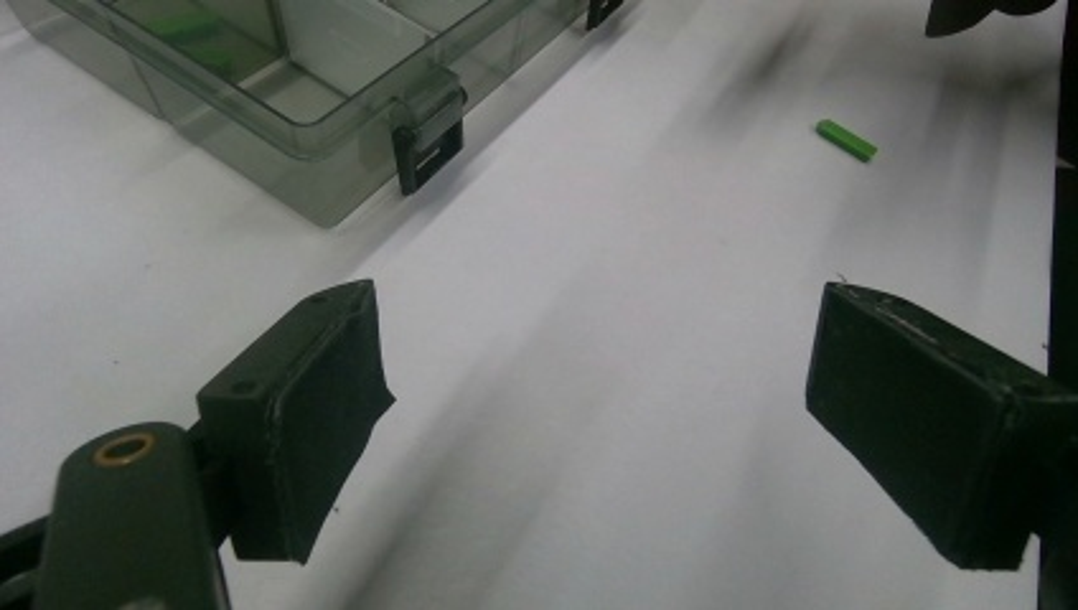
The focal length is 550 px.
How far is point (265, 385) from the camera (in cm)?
6.5
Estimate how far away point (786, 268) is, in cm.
18.8
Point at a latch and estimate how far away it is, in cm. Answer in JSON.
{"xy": [428, 108], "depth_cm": 14.9}
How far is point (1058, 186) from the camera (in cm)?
24.2
